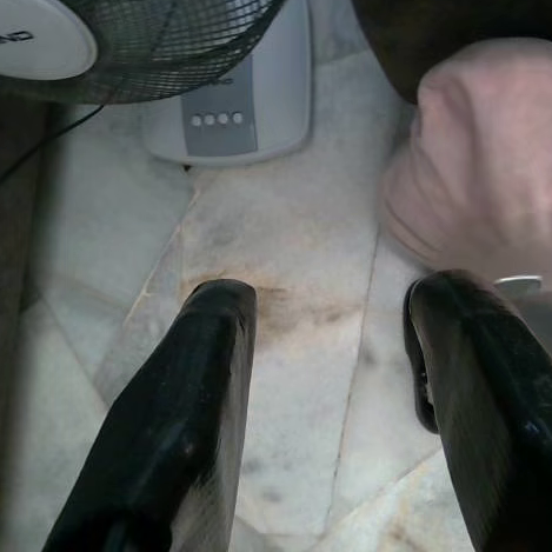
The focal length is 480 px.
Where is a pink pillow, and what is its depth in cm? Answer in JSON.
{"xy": [534, 166], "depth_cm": 28.7}
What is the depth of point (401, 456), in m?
0.61
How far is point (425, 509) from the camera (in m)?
0.61
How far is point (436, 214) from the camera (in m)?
0.38
